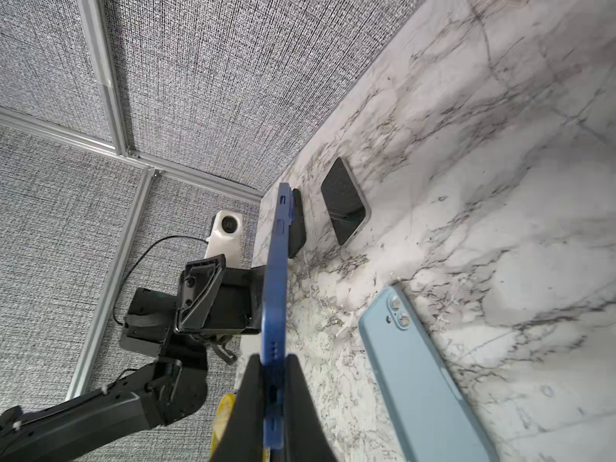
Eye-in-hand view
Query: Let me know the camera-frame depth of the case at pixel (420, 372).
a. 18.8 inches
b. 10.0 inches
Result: b
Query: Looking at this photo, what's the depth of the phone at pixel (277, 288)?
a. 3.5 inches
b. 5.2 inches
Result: a
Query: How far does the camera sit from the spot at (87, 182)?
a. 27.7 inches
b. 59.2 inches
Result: a
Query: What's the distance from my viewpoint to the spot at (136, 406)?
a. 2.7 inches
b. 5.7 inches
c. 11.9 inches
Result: c
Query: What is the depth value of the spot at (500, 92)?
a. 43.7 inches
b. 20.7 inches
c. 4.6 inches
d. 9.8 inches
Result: d
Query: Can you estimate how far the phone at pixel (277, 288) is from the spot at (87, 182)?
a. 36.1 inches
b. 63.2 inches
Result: a
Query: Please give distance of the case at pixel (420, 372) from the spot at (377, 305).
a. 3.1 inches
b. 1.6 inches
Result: a
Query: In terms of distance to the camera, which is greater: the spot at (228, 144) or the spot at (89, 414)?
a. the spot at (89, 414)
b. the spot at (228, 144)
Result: b
